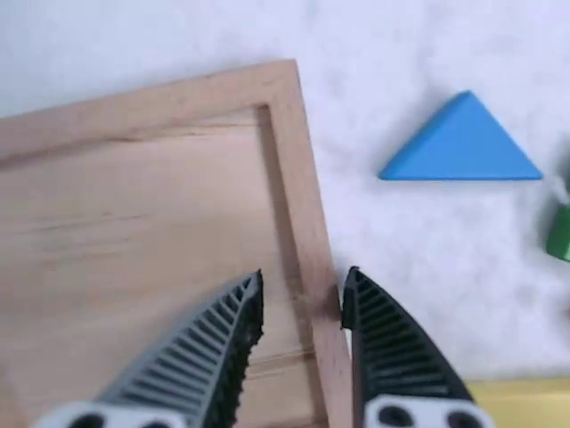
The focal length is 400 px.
Judging by eye, the tray at (298, 160) is 4.5 inches from the camera.
Of the two, the spot at (110, 16) and the spot at (550, 390), the one nearest the camera is the spot at (110, 16).
distance from the tray at (298, 160) to the spot at (110, 16) is roughly 2.5 inches
The distance between the lens and the spot at (205, 150) is 4.5 inches.
